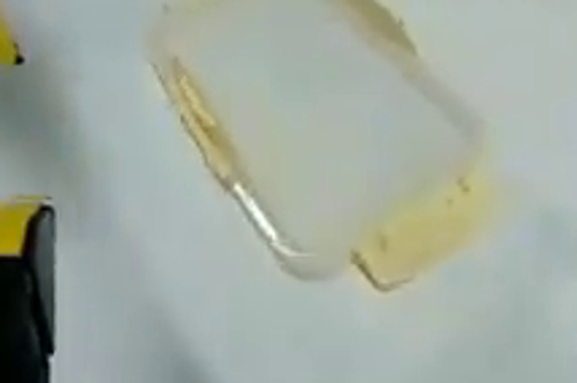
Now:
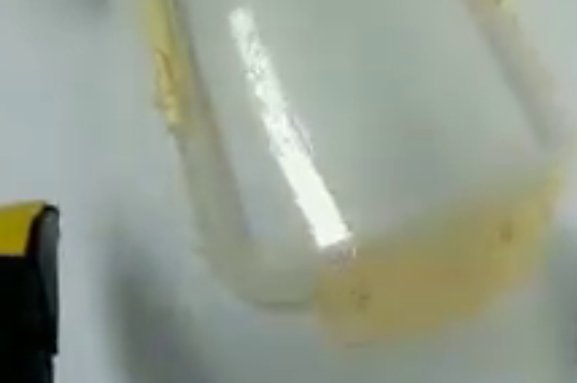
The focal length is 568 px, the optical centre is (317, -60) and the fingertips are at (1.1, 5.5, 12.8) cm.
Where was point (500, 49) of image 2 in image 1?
[424, 88]
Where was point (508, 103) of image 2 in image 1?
[438, 118]
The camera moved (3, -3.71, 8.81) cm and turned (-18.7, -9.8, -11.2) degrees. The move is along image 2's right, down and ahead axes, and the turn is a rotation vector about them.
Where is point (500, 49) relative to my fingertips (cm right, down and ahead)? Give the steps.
In image 1: (424, 88)
Lens distortion: small
With the camera's turn undone = (424, 88) rotated by (18.7, 9.8, 11.2) degrees = (510, -70)
Parallax in y = -70 - 49 = -119 px
Pixels from centre = -70 - (-60) = -10 px
Depth = (focal length * move down - pixels from centre * move ahead) / parallax = (568 * (-3.71) - (-10) * 8.81) / (-119) = (-2107.28 - (-88.1)) / (-119) = -2019.18 / (-119) = 17.0 cm
Right of the camera: about 5.7 cm
Down from the camera: about 3.4 cm
Offset = (right, down, depth) - fingertips = (5.7, 3.4, 17.0) - (1.1, 5.5, 12.8) = (4.6, -2.1, 4.2) cm
Would the fingertips close on that exact spot? no
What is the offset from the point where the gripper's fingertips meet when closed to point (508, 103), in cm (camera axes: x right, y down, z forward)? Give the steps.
In image 1: (438, 118)
Lens distortion: significant, but it mostly cancels in the depth
With the camera's turn undone = (438, 118) rotated by (18.7, 9.8, 11.2) degrees = (516, -39)
Parallax in y = -39 - 103 = -142 px
Pixels from centre = -39 - (-60) = 21 px
Depth = (focal length * move down - pixels from centre * move ahead) / parallax = (568 * (-3.71) - 21 * 8.81) / (-142) = (-2107.28 - 185.01) / (-142) = -2292.29 / (-142) = 16.1 cm
Right of the camera: about 5.8 cm
Down from the camera: about 5.0 cm
Offset = (right, down, depth) - fingertips = (5.8, 5.0, 16.1) - (1.1, 5.5, 12.8) = (4.7, -0.5, 3.3) cm
Would the fingertips close on that exact spot? no
